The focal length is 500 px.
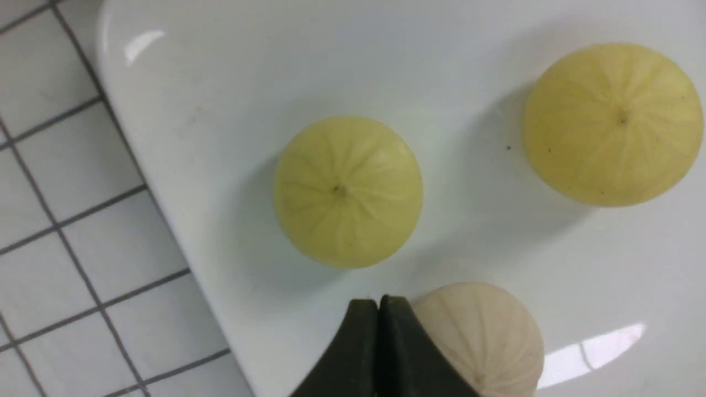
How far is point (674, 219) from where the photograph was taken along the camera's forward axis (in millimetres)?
193

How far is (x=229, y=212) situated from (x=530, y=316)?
0.131 metres

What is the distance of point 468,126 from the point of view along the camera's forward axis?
0.641ft

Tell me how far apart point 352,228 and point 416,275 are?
54 mm

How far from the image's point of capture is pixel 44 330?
235mm

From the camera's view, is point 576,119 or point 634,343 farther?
point 634,343

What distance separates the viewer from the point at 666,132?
0.153 metres

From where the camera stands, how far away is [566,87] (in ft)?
0.537

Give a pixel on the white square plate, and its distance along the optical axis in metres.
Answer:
(221, 100), 0.200 metres

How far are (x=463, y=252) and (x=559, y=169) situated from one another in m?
0.053

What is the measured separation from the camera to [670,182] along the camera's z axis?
0.160 m

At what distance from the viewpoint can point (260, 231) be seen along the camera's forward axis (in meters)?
0.210

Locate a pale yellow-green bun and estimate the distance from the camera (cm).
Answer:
(348, 191), 16.3 cm

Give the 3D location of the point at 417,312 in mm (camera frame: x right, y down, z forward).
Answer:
(24, 43, 197)

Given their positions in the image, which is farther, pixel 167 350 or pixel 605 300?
pixel 167 350

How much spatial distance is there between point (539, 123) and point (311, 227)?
8.6 cm

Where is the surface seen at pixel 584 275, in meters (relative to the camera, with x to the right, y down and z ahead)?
(0.092, 0.028, 0.201)

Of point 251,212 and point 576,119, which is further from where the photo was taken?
point 251,212

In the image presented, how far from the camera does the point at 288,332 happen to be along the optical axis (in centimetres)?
21.5

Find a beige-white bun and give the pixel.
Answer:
(485, 336)
